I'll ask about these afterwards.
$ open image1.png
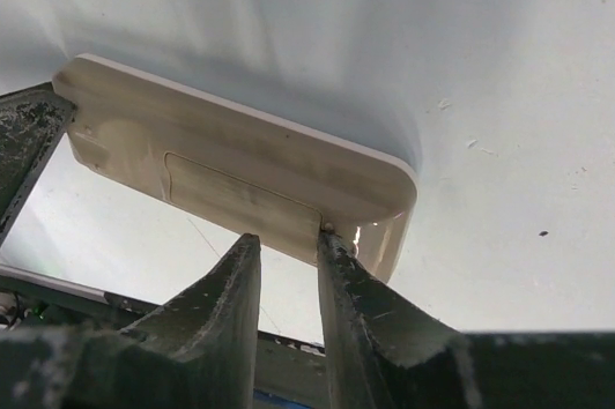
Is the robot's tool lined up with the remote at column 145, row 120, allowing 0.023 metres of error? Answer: No
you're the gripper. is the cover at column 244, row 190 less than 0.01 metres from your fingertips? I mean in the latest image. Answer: No
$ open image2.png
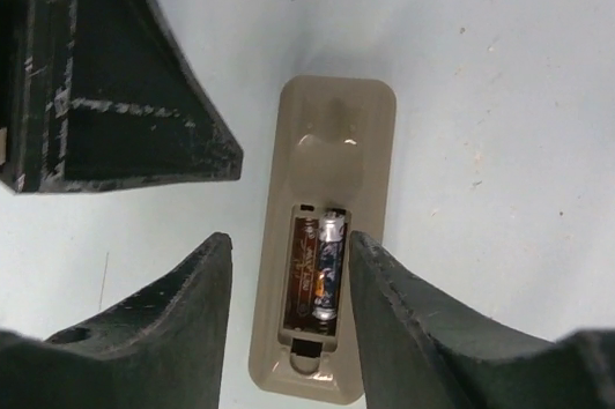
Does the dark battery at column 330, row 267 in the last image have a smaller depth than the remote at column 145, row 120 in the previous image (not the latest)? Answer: No
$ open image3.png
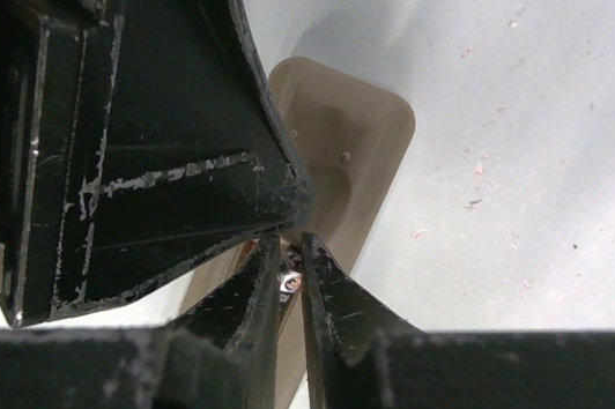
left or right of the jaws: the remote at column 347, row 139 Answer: right
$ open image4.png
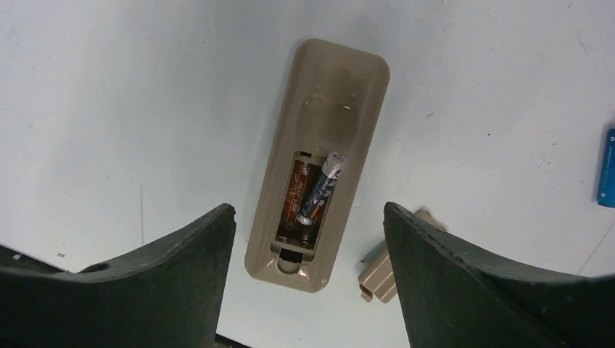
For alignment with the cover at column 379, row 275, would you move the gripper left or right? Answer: right
